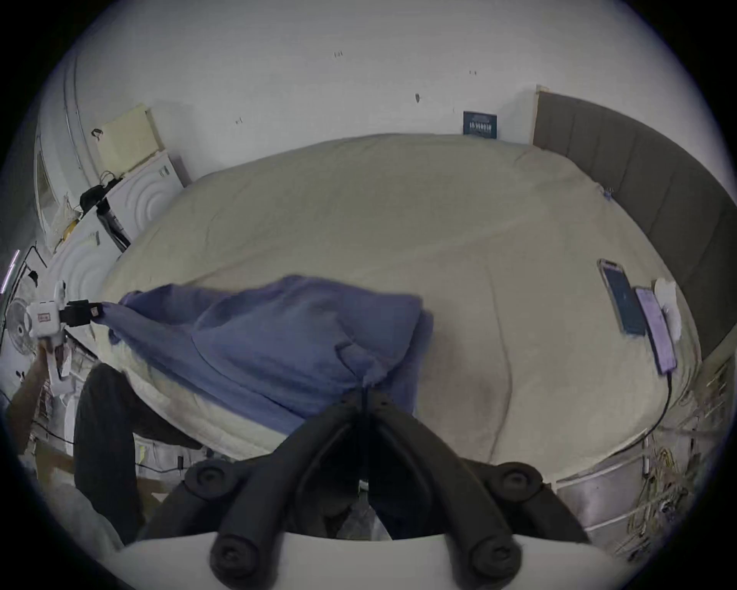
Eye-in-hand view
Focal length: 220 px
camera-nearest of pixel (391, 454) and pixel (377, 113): Pixel (391, 454)
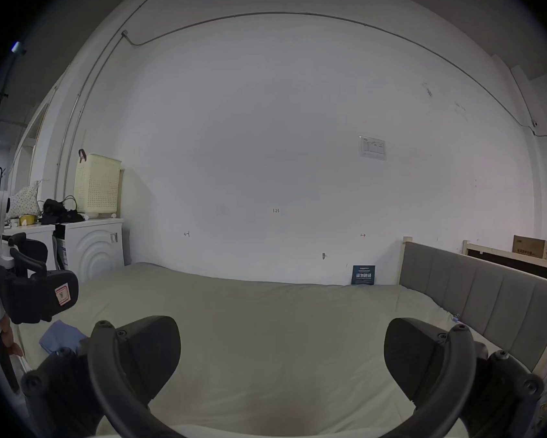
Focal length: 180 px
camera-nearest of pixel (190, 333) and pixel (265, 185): Pixel (190, 333)
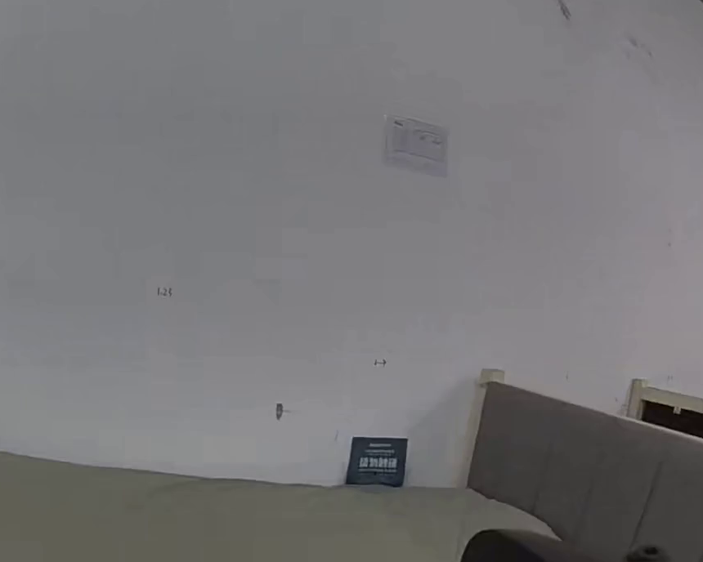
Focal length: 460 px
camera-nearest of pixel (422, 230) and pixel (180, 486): Pixel (180, 486)
